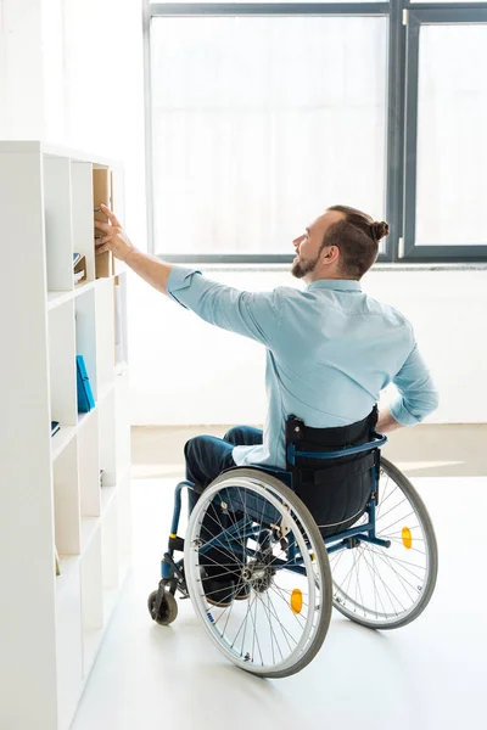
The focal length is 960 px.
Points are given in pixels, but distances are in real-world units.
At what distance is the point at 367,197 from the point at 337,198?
167 millimetres

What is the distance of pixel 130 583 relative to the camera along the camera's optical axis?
306 centimetres

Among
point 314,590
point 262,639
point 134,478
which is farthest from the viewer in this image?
point 134,478

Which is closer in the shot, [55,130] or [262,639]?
[262,639]

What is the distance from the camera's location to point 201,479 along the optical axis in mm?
2619

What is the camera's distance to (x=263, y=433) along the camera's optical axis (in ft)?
8.40

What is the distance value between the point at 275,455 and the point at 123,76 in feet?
10.9

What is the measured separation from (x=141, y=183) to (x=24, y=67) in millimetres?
951

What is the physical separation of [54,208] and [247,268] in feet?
10.6

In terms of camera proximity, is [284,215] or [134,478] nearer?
[134,478]

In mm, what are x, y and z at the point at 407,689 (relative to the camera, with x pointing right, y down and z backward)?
(409, 811, -2398)

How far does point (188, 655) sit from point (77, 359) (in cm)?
85

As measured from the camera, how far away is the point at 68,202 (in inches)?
85.4

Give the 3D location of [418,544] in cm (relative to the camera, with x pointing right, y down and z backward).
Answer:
(64, 66, -350)

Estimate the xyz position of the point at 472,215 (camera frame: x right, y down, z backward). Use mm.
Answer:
(1312, -853, -5488)

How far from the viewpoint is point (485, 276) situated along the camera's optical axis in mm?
5434

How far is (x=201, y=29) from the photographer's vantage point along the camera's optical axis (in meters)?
5.24

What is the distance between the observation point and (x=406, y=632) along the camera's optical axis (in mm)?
2721

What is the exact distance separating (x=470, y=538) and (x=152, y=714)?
163 centimetres

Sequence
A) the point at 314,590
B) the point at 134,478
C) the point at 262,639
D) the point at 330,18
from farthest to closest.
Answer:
the point at 330,18 → the point at 134,478 → the point at 262,639 → the point at 314,590

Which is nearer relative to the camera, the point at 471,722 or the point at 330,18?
the point at 471,722

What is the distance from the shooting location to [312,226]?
8.04 feet

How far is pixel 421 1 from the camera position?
5.27 m
